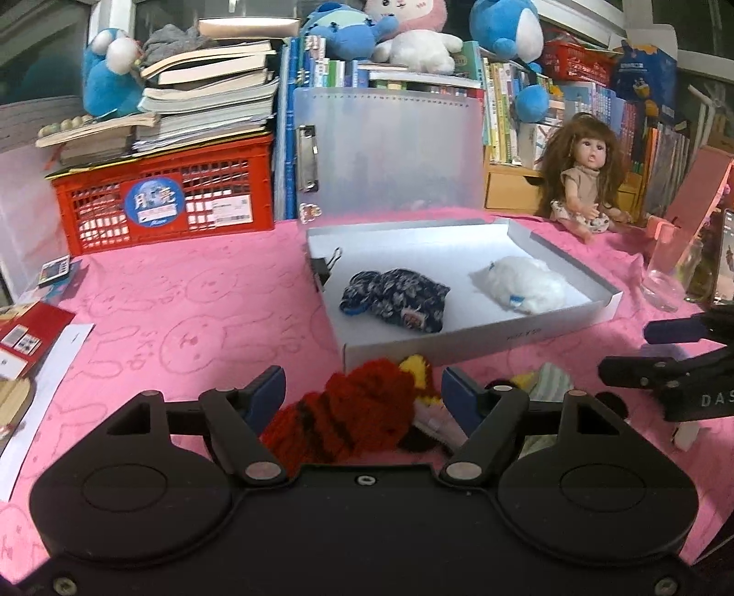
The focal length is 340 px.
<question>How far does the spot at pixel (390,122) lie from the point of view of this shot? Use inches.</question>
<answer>19.2 in, roughly.</answer>
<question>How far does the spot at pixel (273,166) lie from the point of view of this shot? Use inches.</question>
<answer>19.3 in, roughly.</answer>
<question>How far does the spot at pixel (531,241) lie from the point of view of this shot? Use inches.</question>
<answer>16.9 in, roughly.</answer>
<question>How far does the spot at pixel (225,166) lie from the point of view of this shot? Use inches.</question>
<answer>17.6 in, roughly.</answer>
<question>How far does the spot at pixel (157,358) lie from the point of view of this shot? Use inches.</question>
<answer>9.6 in, roughly.</answer>
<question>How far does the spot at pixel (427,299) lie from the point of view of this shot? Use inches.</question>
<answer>11.1 in, roughly.</answer>
